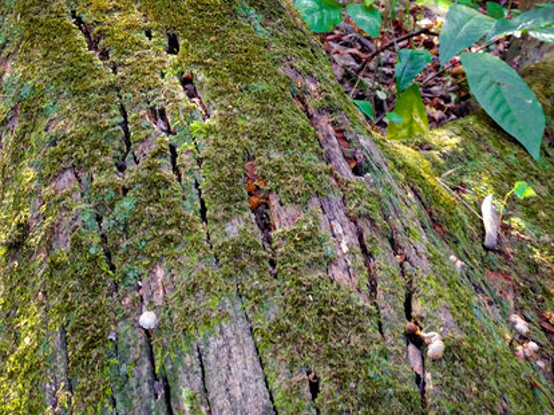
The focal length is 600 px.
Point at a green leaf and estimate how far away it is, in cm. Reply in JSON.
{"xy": [506, 98], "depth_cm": 57.5}
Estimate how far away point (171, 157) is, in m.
0.494
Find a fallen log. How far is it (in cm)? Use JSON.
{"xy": [257, 284], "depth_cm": 42.6}
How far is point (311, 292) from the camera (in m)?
0.423
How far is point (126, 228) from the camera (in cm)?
45.8
